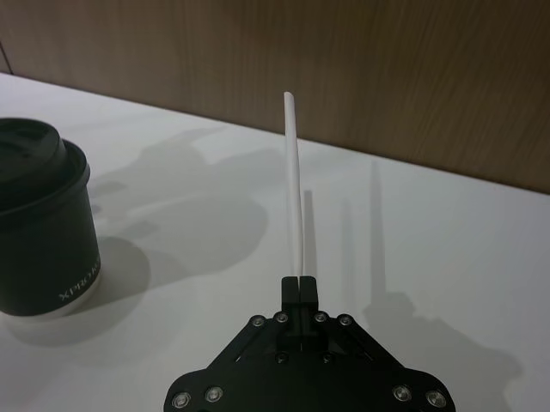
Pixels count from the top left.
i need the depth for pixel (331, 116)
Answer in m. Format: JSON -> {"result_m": 0.409}
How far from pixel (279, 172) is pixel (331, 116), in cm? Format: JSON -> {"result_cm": 10.2}
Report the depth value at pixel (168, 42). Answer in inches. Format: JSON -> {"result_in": 16.6}
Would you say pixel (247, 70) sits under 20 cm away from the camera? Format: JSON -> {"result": false}
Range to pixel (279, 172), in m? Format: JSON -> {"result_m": 0.373}
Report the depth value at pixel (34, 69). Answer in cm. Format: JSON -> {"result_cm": 52.3}
